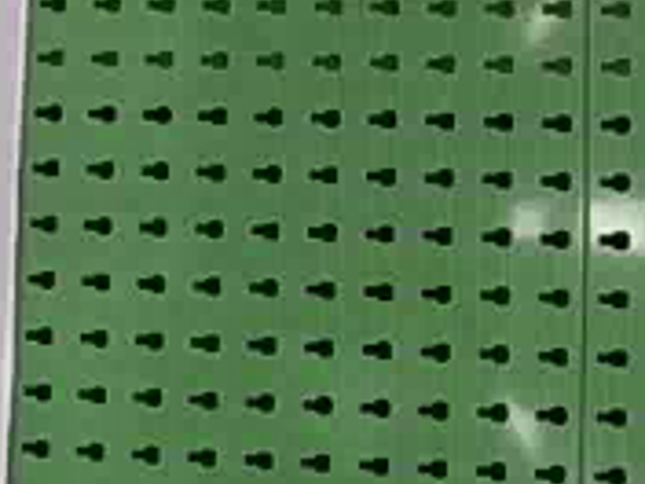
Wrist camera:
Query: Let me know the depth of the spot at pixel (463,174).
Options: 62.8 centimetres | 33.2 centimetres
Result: 62.8 centimetres
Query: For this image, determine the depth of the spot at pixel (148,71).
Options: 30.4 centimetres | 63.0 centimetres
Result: 63.0 centimetres
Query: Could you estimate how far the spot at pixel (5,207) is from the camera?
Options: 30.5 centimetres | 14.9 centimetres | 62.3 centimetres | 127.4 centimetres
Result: 62.3 centimetres
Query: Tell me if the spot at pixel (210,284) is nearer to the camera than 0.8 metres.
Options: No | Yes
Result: Yes
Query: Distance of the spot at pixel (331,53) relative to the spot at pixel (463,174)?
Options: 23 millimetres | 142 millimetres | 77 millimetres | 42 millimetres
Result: 142 millimetres
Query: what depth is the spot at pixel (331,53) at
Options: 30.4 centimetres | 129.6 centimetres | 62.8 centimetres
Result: 62.8 centimetres
